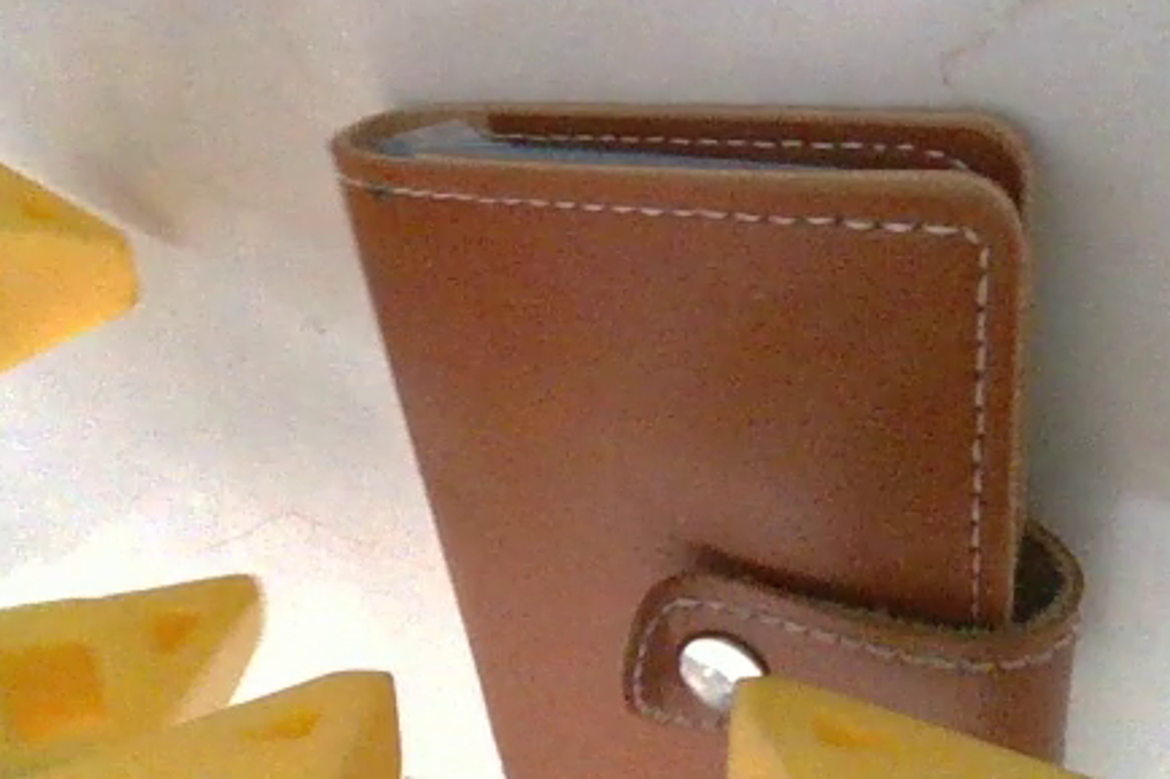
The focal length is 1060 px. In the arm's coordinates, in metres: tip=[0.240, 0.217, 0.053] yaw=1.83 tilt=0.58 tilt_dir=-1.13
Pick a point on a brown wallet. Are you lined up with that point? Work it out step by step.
Brown wallet: at (707, 343)
Spot straight below the gripper: (675, 581)
Offset right in the image ≈ 0.000 m
Offset up in the image ≈ 0.027 m
Image right, in the arm's axes = (cos(yaw), sin(yaw)) = (cos(1.83), sin(1.83)) = (-0.256, 0.967)
Image up, in the arm's axes = (-sin(yaw), cos(yaw)) = (-0.967, -0.256)
Move = offset right × image right + offset up × image up = 0.000 × (-0.256, 0.967) + 0.027 × (-0.967, -0.256) = (-0.026, -0.007) m
Target = tip + move = (0.240, 0.217) + (-0.026, -0.007) = (0.214, 0.210) m
Distance to move = √((-0.026)² + (-0.007)²) = 0.027 m
Lined up (within 0.02 m)? 0.027 ≥ 0.02, so no
